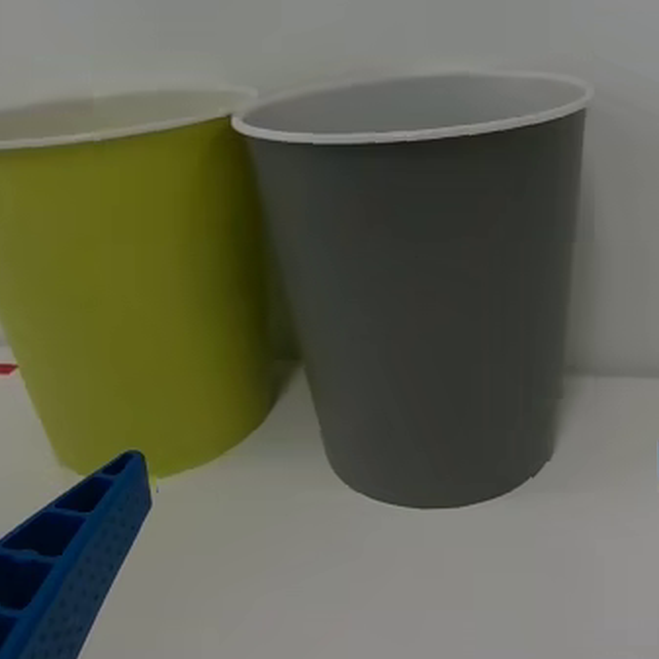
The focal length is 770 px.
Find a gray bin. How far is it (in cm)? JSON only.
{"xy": [427, 266], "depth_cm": 38.5}
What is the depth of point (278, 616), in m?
0.385
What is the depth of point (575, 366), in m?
0.607
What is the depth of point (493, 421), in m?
0.438
